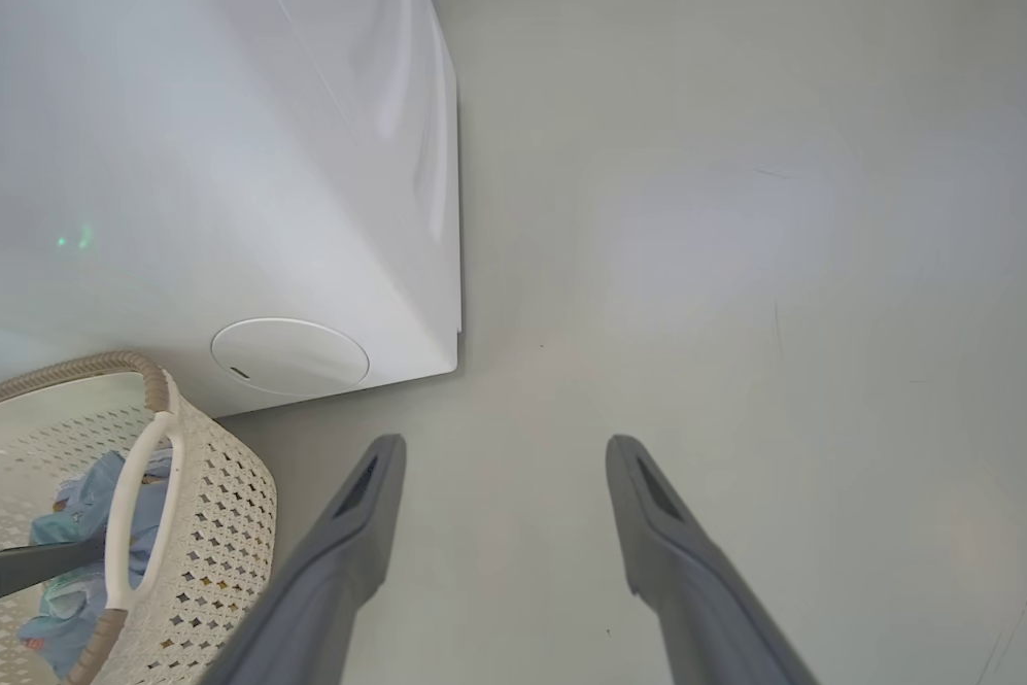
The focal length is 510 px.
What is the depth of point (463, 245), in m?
0.47
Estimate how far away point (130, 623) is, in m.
0.24
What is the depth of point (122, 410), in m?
0.38
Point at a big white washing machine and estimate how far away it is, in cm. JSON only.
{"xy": [171, 203], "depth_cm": 23.6}
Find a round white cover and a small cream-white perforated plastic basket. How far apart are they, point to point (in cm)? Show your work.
Round white cover: pixel (289, 356), depth ≈ 35.6 cm
Small cream-white perforated plastic basket: pixel (227, 513), depth ≈ 33.0 cm
Difference in the image plane ≈ 10.8 cm
Depth difference = 35.6 - 33.0 = 2.6 cm
Straight-line distance = √(difference in the image plane² + depth difference²) = √(10.8² + 2.6²) = 11.1 cm
